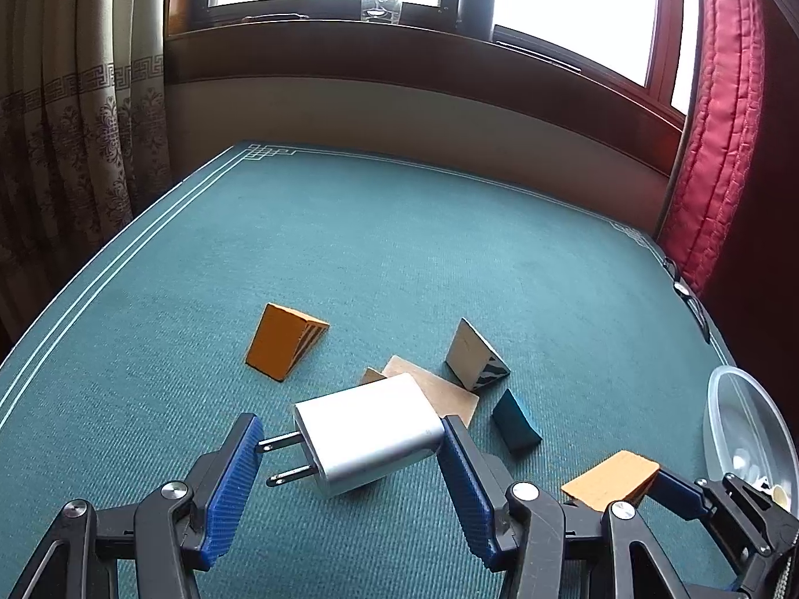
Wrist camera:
[request] I'm curious how wide the orange block at pixel (284, 335) is. Give it in centimeters. Leave out the unit.
[reply] 3.3
[request] For my depth test, please say which of the white plug charger and the orange block at pixel (284, 335) is the farther object.
[reply] orange block
